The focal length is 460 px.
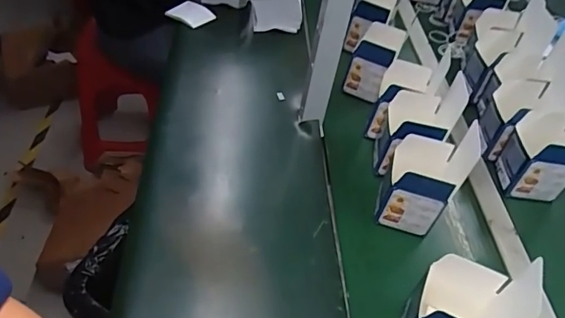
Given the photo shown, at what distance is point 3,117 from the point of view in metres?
1.737

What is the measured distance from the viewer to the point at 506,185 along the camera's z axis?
0.803 metres

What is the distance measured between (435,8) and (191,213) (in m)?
0.795

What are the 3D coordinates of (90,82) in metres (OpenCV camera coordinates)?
(-0.735, -0.296, 1.718)

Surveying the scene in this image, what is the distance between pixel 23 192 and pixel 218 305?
119.3 centimetres

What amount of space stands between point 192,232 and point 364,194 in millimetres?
301

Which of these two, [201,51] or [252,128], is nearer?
[252,128]

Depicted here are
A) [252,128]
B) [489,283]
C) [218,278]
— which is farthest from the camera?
[252,128]

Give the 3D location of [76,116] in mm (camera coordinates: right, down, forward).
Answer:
(-824, -169, 1784)

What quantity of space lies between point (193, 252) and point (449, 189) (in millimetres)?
366

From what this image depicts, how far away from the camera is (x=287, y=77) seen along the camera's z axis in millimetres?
955

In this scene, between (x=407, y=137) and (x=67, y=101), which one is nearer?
(x=407, y=137)

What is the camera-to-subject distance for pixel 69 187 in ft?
4.918

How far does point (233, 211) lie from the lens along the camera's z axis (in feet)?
2.399

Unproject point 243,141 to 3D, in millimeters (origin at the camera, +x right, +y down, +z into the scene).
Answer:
(-70, -30, 821)

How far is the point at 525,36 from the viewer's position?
92.5 cm

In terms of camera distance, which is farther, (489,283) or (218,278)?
(218,278)

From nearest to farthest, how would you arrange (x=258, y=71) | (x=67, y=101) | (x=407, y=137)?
(x=407, y=137), (x=258, y=71), (x=67, y=101)

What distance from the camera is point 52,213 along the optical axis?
4.609 ft

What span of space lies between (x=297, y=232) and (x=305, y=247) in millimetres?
27

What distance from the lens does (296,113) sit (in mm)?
885

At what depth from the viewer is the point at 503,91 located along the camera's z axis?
2.723 feet

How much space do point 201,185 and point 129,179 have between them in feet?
2.588
